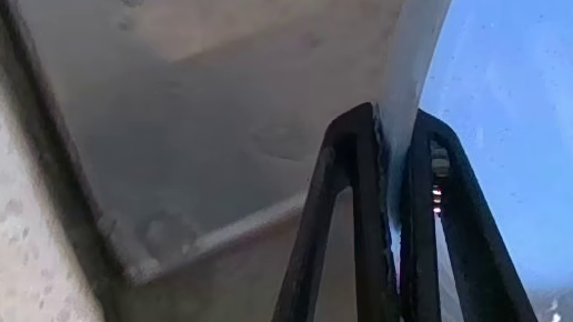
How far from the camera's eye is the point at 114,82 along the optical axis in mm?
455

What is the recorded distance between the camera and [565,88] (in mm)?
170

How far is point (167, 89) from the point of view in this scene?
0.464 metres

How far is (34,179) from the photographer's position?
0.238 meters

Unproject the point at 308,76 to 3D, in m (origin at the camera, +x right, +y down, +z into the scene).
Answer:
(0.015, -0.058, 0.495)

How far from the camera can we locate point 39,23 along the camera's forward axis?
43.3 cm

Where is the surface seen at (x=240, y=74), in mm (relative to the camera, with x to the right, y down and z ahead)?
(-31, -57, 479)

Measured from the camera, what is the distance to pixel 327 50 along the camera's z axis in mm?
497

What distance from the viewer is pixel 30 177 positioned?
238 mm

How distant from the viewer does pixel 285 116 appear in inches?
19.24

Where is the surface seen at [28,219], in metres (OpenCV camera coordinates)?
(-0.085, 0.019, 0.237)

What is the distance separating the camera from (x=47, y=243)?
23.9cm
